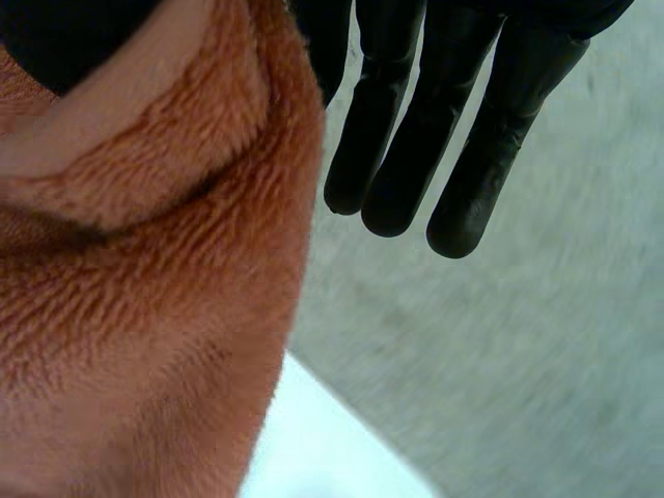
What's the distance from my viewpoint to pixel (370, 364), in cm? Digits only. -> 65.4
Range to pixel (656, 164), in cm? Digits only. -> 54.9
Camera-to-pixel (611, 247) range, in cm? Digits only. -> 56.8
Compute the depth of pixel (659, 123) in camera coordinates. [cm] Digits only. -> 54.4
Looking at this photo, what's the depth of pixel (451, 284), in cm? Digits only. -> 61.8
